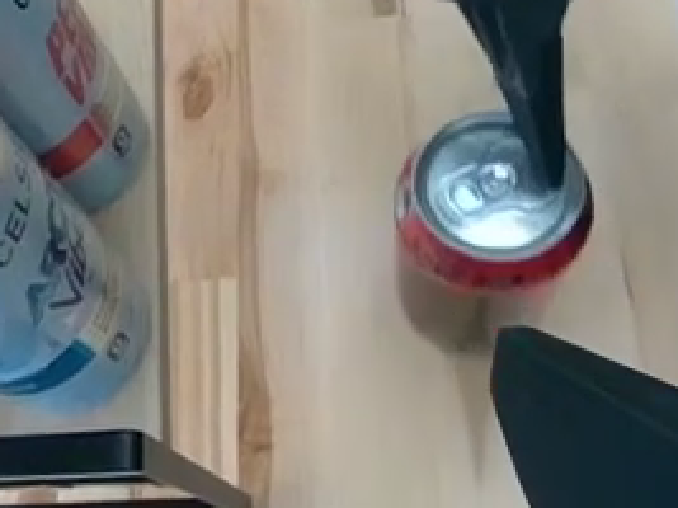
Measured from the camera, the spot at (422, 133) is 43.2 centimetres away.
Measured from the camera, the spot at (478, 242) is 29.0 centimetres away.
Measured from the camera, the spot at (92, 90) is 22.8 centimetres away.
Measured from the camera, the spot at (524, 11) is 24.8 centimetres away.
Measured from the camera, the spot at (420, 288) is 40.5 centimetres away.
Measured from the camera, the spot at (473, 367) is 39.1 centimetres away.
